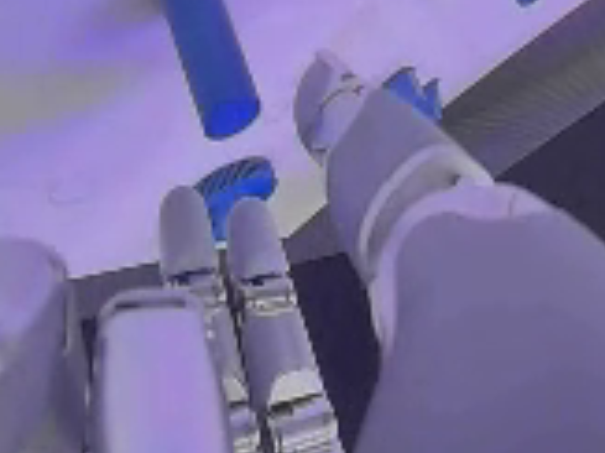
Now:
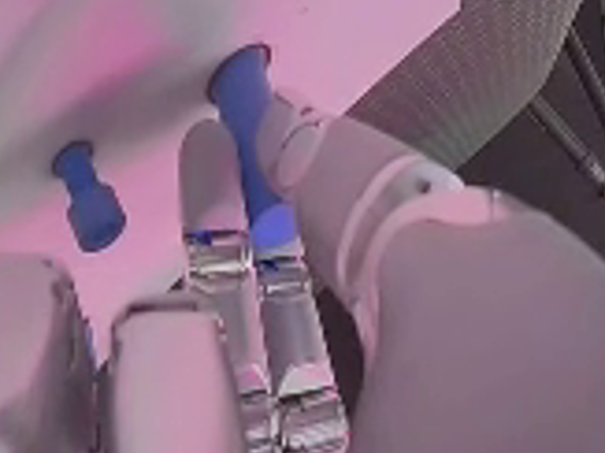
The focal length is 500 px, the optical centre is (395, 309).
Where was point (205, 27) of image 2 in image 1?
out of view
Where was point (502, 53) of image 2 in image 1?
out of view
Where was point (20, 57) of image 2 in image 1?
out of view
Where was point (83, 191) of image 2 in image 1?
out of view
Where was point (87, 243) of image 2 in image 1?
out of view
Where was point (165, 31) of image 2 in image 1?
out of view
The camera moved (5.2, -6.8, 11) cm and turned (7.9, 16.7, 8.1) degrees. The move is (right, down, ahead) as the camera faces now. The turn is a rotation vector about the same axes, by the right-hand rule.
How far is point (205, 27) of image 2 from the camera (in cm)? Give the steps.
Same point in image 1: out of view, so can't triangulate
Estimated depth ≈ 11.1 cm
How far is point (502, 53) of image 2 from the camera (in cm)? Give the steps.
Same point in image 1: out of view, so can't triangulate
Estimated depth ≈ 33.4 cm
